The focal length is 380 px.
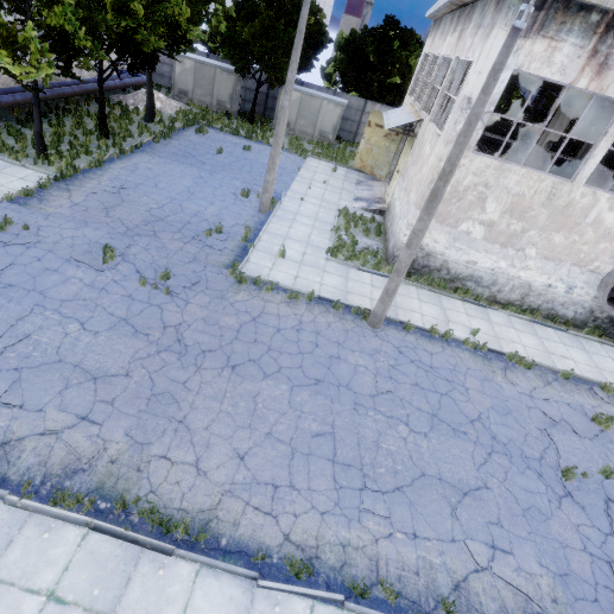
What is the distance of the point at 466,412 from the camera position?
36.5 ft

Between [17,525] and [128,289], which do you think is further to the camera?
[128,289]

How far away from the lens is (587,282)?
16.0 meters

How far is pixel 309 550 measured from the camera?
23.2 ft

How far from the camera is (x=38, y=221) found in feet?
42.4

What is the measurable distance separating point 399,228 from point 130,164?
13758 millimetres

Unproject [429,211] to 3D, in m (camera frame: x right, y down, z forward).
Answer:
(3.37, -2.64, 10.76)

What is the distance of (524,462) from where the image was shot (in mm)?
10243

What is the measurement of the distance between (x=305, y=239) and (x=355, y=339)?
6562 millimetres

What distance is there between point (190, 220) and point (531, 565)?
15277mm

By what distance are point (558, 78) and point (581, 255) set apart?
6.63m

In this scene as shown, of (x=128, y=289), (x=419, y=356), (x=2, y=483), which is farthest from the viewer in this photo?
(x=419, y=356)

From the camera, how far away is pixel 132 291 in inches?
447

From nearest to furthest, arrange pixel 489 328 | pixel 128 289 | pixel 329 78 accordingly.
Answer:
pixel 128 289, pixel 489 328, pixel 329 78

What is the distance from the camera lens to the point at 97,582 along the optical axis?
5.81 metres

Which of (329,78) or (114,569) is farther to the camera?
(329,78)

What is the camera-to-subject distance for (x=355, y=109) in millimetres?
34121

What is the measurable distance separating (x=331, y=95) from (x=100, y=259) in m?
27.2

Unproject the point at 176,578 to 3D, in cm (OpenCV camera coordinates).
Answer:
(-216, 446, 614)

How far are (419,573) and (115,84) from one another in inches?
1286

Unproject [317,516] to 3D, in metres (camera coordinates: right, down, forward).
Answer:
(0.19, 4.17, 7.61)

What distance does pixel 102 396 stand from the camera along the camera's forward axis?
8336 millimetres

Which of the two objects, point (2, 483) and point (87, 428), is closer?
point (2, 483)
